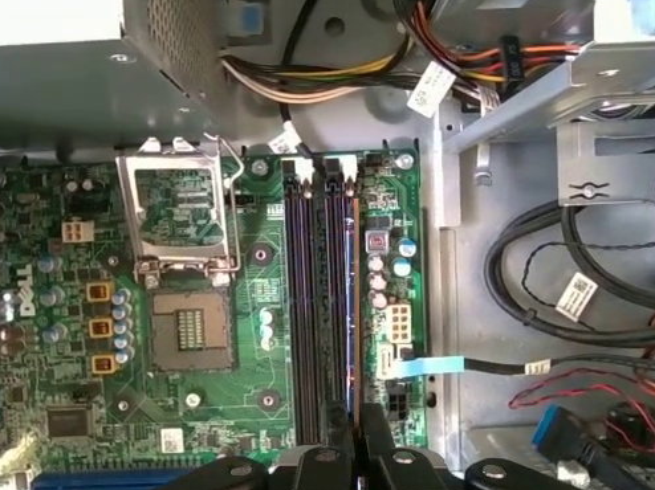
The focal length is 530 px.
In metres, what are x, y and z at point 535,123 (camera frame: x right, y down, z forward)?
(0.083, -0.049, 0.212)

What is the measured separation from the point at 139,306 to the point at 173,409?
0.056 meters

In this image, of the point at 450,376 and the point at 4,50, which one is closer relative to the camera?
the point at 4,50

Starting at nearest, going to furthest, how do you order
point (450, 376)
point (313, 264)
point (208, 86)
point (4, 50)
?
point (4, 50), point (208, 86), point (313, 264), point (450, 376)

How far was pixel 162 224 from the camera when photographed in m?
0.263

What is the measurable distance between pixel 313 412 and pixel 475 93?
17.6cm

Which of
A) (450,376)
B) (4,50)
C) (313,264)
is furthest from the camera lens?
(450,376)

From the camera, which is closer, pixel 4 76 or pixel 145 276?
pixel 4 76

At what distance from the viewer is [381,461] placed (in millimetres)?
115

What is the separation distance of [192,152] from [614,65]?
0.544 ft

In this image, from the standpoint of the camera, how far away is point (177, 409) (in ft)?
0.877

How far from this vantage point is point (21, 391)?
26.5 centimetres

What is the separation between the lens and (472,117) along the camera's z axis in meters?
0.267

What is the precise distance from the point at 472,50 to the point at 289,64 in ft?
0.295

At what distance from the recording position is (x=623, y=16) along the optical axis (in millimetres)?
118

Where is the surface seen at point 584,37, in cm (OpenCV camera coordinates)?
(12.2, -9.9, 25.2)

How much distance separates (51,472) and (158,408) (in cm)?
6.7

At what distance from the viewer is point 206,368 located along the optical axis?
0.865ft

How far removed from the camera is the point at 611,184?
8.74 inches

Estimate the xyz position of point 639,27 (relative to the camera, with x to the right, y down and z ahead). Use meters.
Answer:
(0.070, -0.049, 0.119)

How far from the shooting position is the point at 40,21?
0.118m

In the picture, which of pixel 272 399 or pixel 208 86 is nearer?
pixel 208 86

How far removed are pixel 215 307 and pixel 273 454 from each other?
3.27 inches
